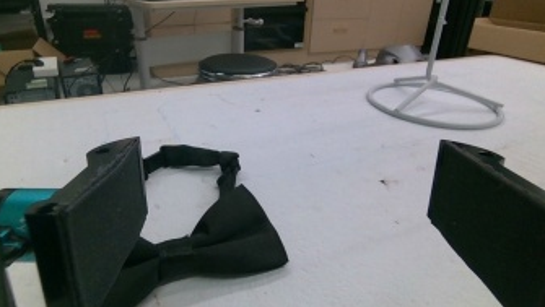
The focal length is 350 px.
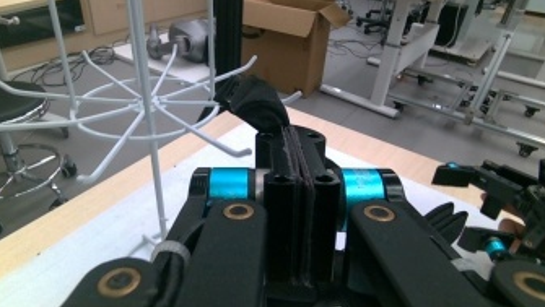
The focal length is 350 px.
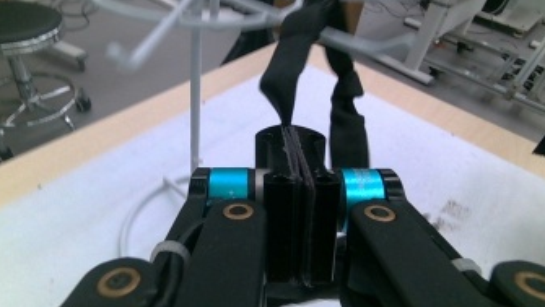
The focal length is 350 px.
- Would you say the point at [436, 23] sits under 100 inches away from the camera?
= Yes
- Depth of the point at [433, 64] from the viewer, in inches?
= 77.7
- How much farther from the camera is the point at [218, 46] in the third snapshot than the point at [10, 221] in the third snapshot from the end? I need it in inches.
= 73.1
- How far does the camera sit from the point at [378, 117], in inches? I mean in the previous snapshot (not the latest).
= 80.6
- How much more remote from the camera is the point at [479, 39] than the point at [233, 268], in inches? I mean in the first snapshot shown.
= 67.9
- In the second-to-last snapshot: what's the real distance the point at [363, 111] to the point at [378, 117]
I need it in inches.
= 4.0
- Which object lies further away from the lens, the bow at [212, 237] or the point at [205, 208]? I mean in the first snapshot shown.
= point at [205, 208]
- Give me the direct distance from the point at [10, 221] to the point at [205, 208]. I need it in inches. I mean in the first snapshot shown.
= 5.8
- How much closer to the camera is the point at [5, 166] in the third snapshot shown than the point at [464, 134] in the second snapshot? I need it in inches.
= 64.4
